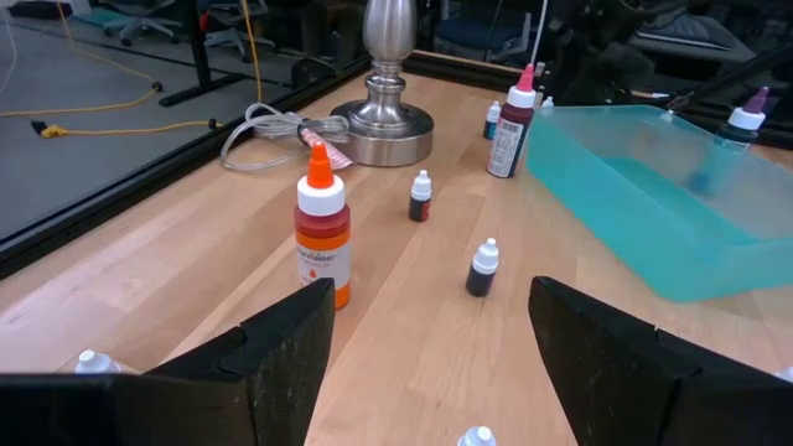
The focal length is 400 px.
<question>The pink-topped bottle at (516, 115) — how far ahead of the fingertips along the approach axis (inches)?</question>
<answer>13.0 in</answer>
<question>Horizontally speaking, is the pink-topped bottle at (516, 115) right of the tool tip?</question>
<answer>yes</answer>
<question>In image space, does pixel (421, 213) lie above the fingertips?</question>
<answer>yes</answer>
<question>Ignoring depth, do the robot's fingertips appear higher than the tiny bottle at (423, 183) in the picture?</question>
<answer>no</answer>
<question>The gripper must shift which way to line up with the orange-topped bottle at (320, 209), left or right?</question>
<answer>left</answer>
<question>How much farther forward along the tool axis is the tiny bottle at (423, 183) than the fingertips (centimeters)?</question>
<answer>25.3 cm</answer>
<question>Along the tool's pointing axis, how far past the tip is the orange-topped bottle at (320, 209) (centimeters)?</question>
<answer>12.5 cm</answer>
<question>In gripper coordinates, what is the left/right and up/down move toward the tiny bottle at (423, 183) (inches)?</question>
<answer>right by 0.4 in; down by 1.2 in</answer>
